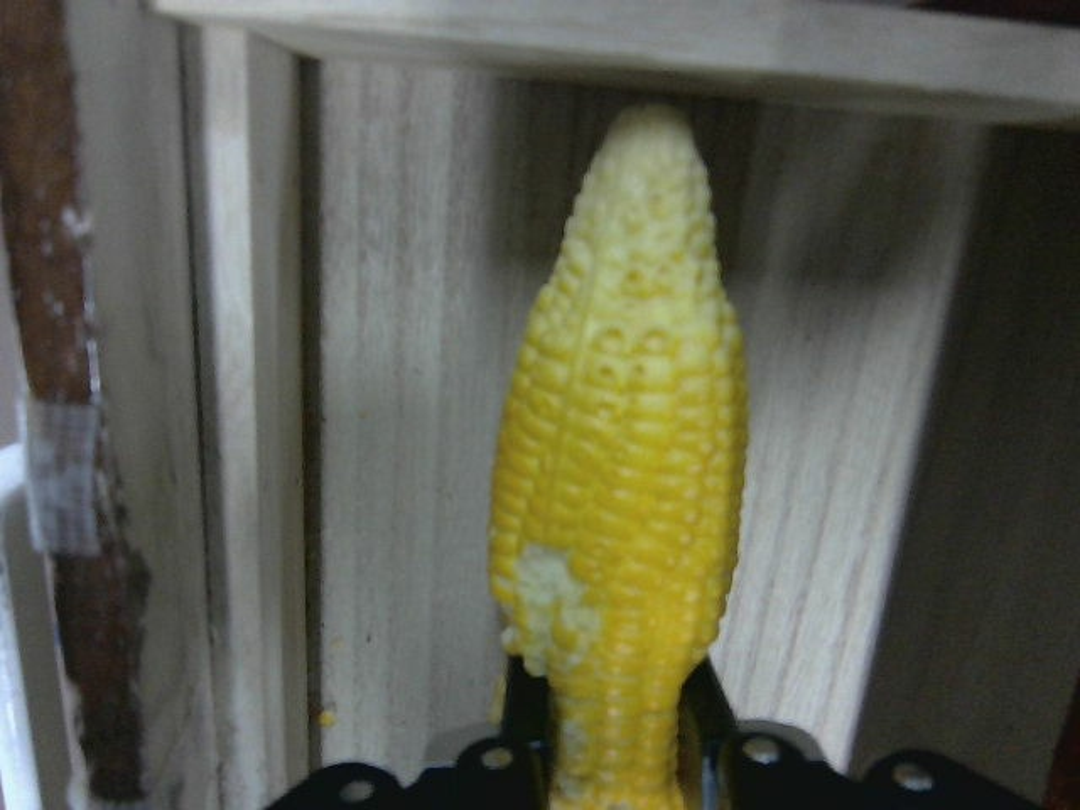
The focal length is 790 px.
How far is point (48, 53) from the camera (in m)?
0.081
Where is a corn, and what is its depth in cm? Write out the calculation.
Location: (616, 485)
Edges: (499, 447), (741, 468)
Apparent span = √((741 - 499)² + (468 - 447)²) = 243 px
True span ≈ 3.8 cm
Depth = focal length · true span / apparent span = 790 · 3.8 / 243 = 12.4 cm
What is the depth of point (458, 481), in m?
0.174
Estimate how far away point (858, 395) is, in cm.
17.6
